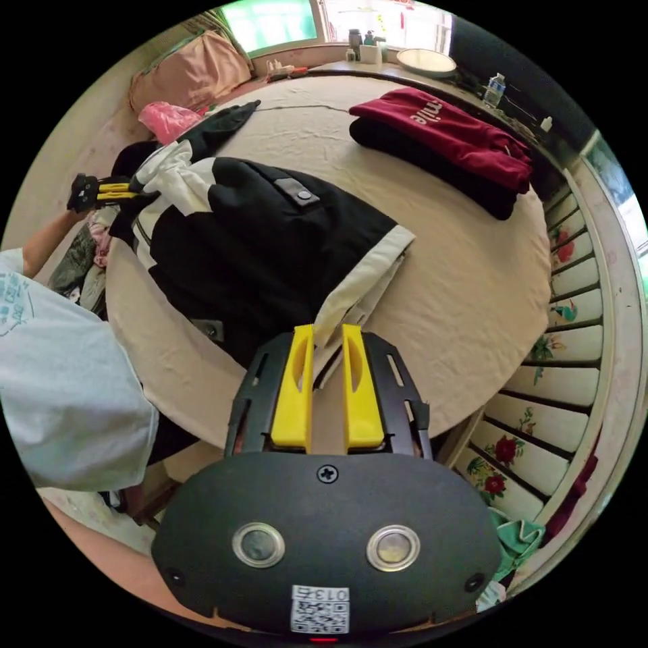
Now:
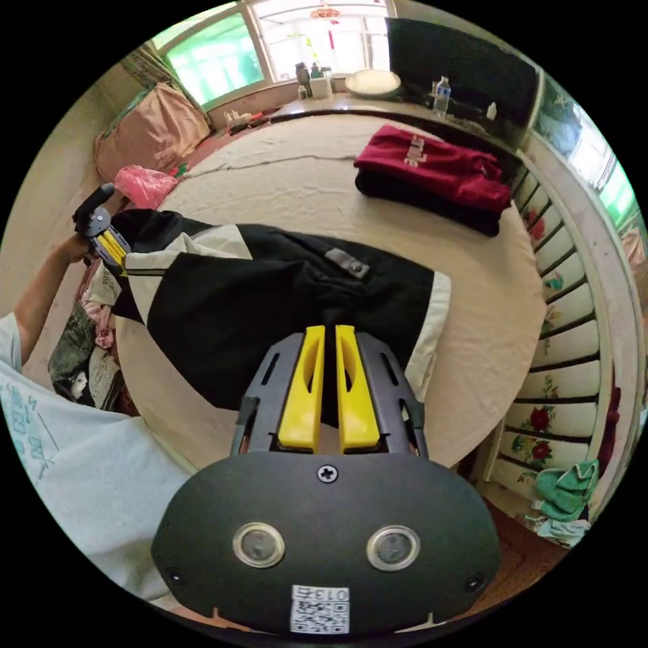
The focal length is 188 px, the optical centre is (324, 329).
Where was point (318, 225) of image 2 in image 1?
[297, 164]
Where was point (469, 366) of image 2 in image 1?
[419, 350]
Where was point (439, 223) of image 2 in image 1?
[436, 186]
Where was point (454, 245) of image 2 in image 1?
[446, 211]
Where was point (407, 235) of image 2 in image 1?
[390, 187]
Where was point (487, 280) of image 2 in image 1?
[477, 261]
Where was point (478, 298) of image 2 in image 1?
[458, 275]
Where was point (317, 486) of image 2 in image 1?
on the gripper
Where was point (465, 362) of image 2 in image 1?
[415, 343]
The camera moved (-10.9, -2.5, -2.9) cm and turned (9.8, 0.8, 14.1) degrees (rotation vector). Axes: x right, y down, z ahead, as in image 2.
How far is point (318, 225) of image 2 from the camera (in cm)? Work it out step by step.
Same point in image 1: (297, 164)
Lens distortion: too large to triangulate
Estimated depth ~ 34.4 cm
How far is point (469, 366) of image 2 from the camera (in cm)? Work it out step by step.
Same point in image 1: (419, 350)
Lens distortion: too large to triangulate
Estimated depth ~ 25.0 cm
